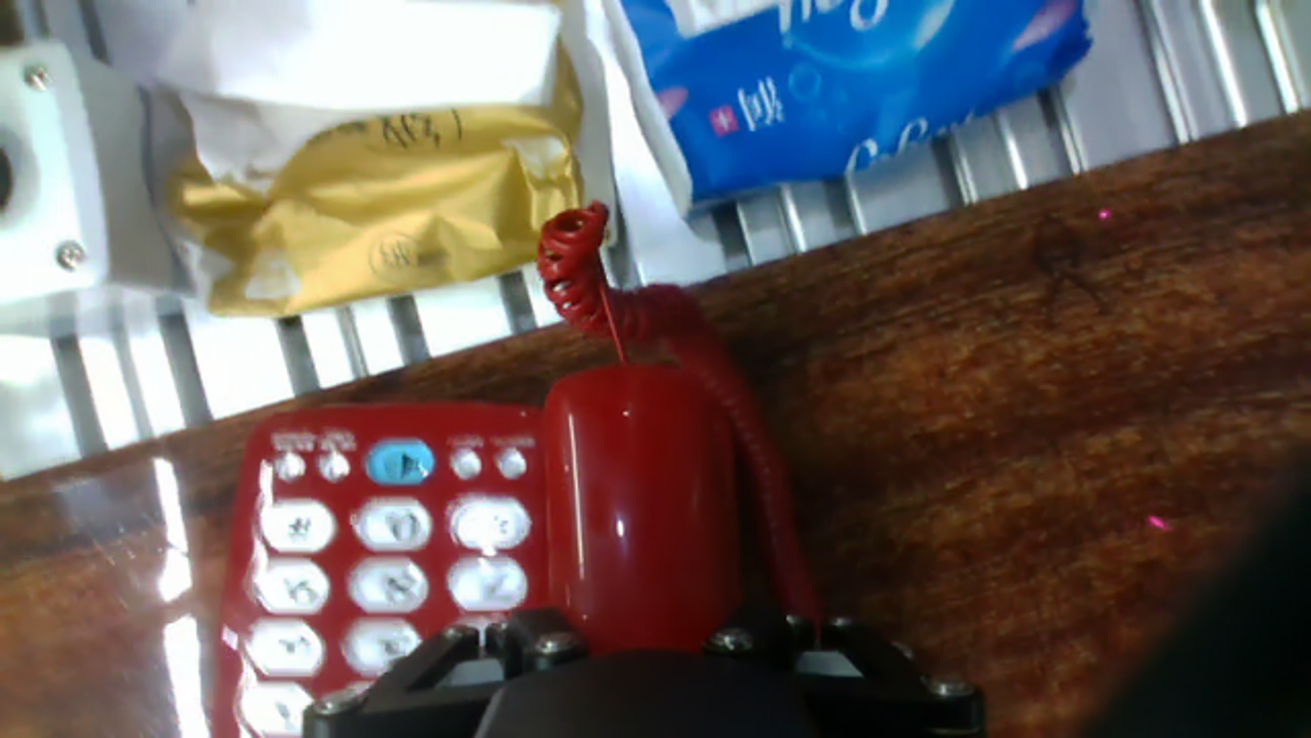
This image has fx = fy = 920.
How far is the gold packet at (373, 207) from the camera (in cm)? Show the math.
Actual size ≈ 12.6 cm
Endpoints: (203, 255), (574, 151)
Apparent size = √((574 − 203)² + (255 − 151)²) = 385 px
Depth = focal length × actual size ÷ apparent size = 920 × 12.6 ÷ 385 = 30.1 cm
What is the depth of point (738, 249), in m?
0.329
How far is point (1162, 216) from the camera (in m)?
0.321
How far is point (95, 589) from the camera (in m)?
0.331
